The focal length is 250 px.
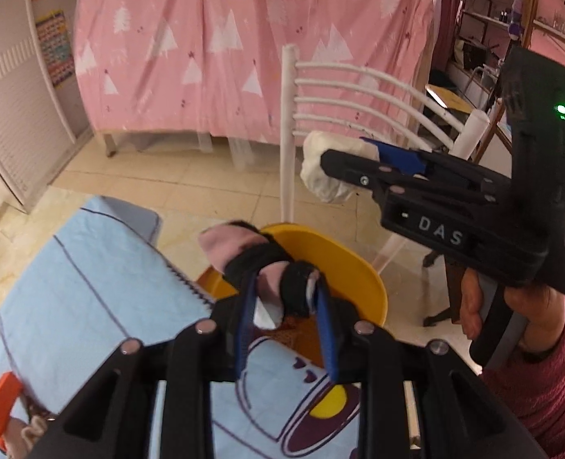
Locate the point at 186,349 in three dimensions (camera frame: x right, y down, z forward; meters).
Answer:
(-0.029, 0.037, 0.067)

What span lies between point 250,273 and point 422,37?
112.7 cm

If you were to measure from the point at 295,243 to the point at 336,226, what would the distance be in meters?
0.82

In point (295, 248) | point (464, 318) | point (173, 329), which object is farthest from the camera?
point (295, 248)

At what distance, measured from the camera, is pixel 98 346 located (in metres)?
0.16

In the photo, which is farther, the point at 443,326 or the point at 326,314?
the point at 443,326

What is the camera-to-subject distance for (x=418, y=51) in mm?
716

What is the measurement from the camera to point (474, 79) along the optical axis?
4.282ft

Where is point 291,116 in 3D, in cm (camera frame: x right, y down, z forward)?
(1.8, -21.9, 45.5)

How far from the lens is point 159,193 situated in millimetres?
1303

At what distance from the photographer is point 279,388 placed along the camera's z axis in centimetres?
15.6

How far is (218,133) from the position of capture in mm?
1209

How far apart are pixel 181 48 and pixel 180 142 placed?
686 millimetres

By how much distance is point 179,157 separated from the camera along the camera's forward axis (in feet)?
4.85

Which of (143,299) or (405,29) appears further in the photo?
(405,29)

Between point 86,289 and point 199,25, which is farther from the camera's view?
point 199,25

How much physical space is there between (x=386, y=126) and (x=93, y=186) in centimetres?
180.8

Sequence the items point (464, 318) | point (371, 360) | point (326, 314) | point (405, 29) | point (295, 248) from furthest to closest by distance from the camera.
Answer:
point (405, 29) → point (295, 248) → point (464, 318) → point (326, 314) → point (371, 360)

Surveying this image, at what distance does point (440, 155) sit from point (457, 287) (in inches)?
27.76

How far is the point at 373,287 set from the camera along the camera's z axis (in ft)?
1.09

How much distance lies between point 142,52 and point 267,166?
99.1 cm

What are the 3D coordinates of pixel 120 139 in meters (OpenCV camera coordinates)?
(-1.266, -0.693, 1.580)

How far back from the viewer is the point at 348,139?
0.17 meters
